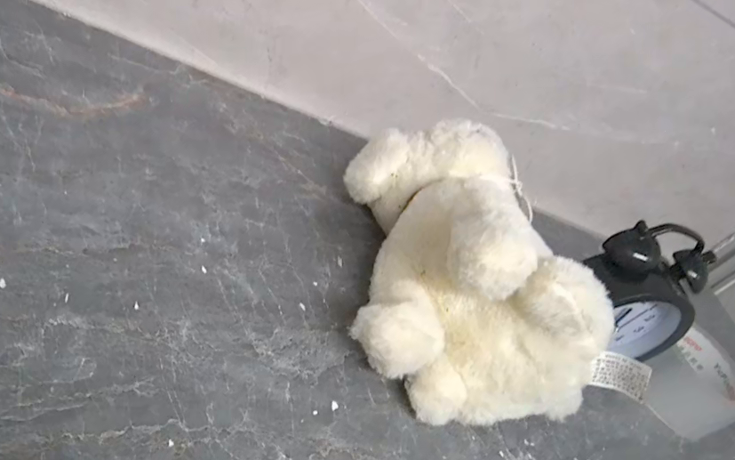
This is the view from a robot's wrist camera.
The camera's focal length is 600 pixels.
Point (599, 117) has a depth from the camera of 712 millimetres.
The estimated distance from point (730, 289) to point (34, 260) is 900 millimetres.
In this photo, of point (730, 289) and point (299, 61), the more distant one is point (730, 289).
The camera's distance to point (196, 444) comes out to 290 millimetres.
